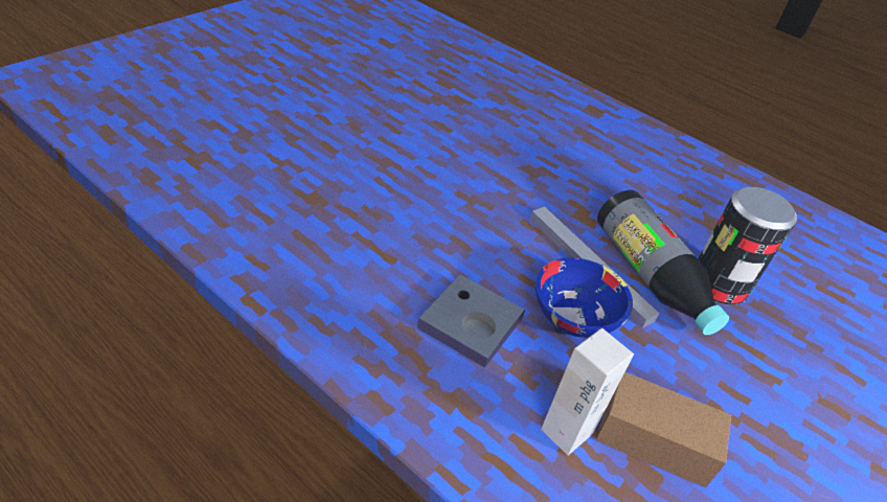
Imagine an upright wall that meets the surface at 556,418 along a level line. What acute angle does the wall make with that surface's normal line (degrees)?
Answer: 90
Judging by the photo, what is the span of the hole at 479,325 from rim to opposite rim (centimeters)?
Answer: 3.4
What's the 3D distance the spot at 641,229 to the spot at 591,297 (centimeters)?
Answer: 9.9
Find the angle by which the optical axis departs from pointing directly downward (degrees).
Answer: 47
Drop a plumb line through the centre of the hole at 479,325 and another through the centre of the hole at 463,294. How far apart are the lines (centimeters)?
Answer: 4.1
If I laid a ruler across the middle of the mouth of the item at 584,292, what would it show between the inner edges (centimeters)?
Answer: 9.0
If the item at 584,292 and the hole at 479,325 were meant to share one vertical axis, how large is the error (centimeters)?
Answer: 11.1
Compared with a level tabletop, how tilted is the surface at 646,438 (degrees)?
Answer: 90
